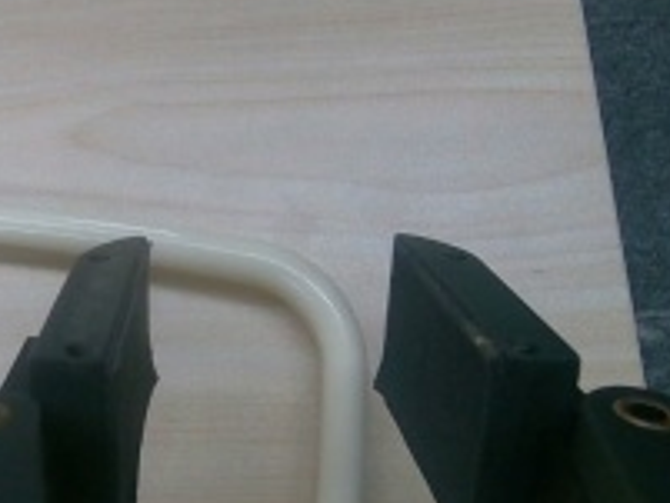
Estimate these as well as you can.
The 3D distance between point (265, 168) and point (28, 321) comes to 7 cm.
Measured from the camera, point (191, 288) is 17 cm away.
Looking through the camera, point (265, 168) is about 18 cm away.
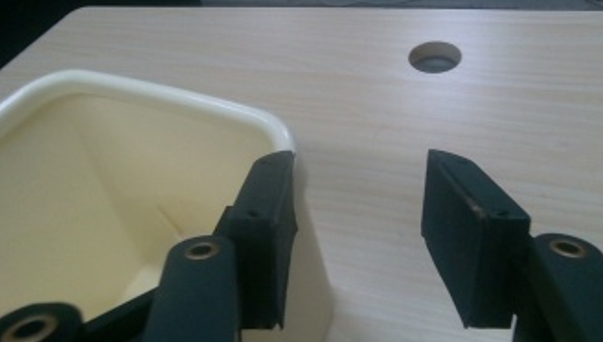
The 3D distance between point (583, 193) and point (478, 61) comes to 16 cm.
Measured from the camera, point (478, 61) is 36 cm away.
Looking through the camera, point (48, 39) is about 57 cm away.
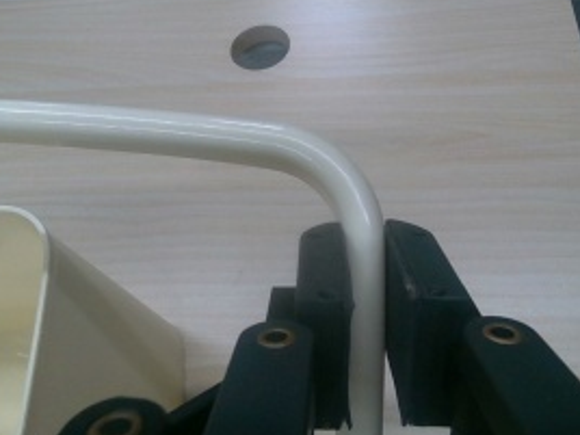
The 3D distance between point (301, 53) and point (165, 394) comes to 27 cm.
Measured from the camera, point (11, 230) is 19 cm away.
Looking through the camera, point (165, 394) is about 25 cm away.
